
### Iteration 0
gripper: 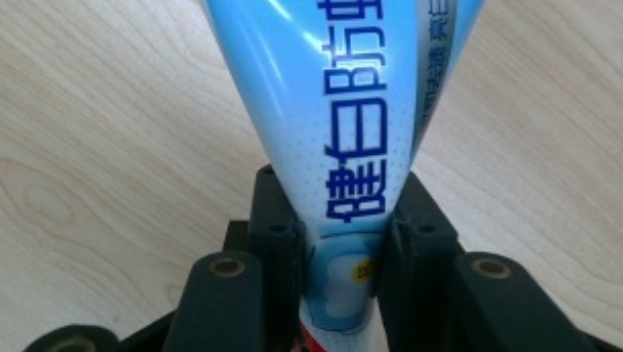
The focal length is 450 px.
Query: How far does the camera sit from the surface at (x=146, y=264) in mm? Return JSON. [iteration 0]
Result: {"value_mm": 200}
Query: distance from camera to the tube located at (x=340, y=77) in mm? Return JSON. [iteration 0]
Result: {"value_mm": 69}

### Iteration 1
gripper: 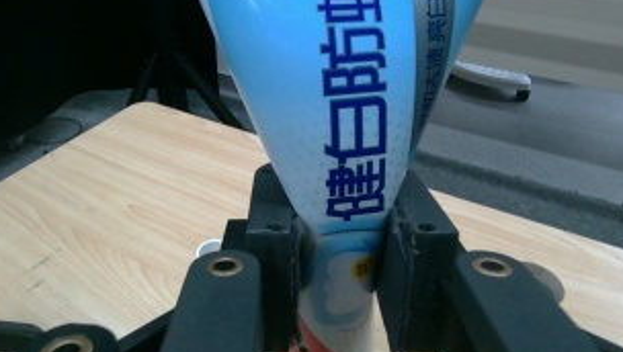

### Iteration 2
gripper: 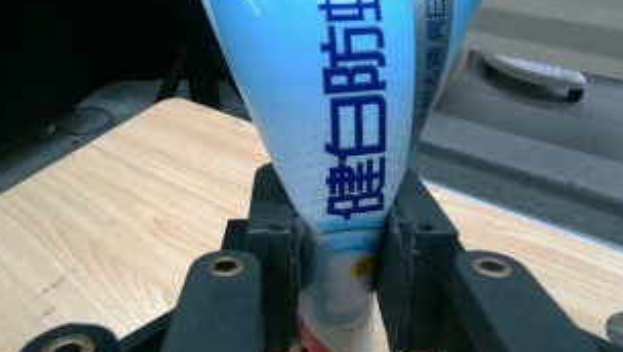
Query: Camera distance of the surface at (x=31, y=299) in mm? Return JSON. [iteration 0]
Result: {"value_mm": 195}
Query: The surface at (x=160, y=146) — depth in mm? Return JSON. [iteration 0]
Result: {"value_mm": 200}

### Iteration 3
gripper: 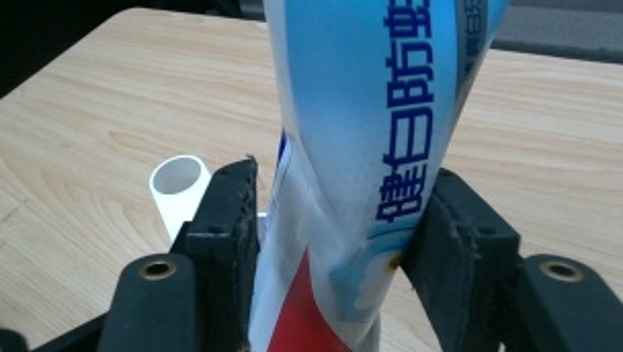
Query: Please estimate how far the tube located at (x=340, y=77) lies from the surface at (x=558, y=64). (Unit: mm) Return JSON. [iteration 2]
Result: {"value_mm": 1432}

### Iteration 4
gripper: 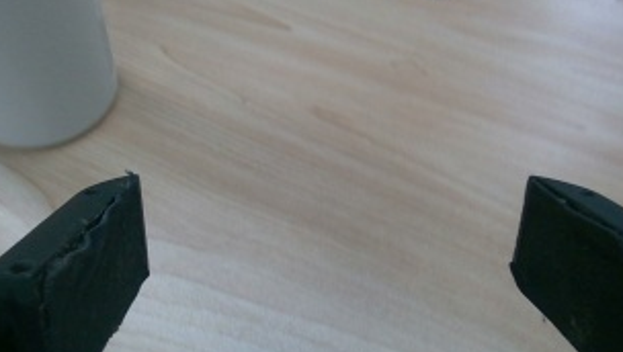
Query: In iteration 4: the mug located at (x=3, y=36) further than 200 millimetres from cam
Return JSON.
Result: {"value": false}
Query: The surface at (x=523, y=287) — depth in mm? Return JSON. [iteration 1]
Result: {"value_mm": 67}
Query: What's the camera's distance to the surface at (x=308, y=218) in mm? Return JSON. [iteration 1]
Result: {"value_mm": 80}
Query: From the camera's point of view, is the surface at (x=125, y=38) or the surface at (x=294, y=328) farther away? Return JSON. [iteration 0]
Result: {"value": "surface at (x=125, y=38)"}
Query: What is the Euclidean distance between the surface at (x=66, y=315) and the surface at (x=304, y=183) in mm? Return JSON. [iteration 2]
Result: {"value_mm": 330}
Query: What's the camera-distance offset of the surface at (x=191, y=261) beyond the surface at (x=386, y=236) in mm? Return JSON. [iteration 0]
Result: {"value_mm": 118}
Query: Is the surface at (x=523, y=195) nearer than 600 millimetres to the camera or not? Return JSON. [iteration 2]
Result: {"value": false}
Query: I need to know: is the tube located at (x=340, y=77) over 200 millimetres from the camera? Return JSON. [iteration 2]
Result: {"value": false}
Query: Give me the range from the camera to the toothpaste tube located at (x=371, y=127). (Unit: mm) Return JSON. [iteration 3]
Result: {"value_mm": 68}
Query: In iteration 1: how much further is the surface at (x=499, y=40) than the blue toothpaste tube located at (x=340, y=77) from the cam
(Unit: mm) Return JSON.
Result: {"value_mm": 1274}
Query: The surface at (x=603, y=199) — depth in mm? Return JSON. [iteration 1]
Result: {"value_mm": 1396}
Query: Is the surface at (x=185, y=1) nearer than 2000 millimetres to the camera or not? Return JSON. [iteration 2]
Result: {"value": true}
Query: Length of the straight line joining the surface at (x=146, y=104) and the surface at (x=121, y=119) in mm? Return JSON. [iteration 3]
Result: {"value_mm": 24}
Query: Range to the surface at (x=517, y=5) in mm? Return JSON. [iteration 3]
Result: {"value_mm": 1419}
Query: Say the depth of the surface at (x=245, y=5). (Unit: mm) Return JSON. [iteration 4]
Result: {"value_mm": 270}
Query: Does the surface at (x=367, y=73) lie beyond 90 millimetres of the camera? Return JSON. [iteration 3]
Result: {"value": false}
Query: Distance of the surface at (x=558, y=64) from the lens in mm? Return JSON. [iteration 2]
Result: {"value_mm": 1283}
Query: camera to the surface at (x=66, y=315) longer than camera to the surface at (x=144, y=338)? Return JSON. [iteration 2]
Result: {"value": true}
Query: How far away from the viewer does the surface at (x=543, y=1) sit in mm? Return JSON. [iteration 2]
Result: {"value_mm": 1195}
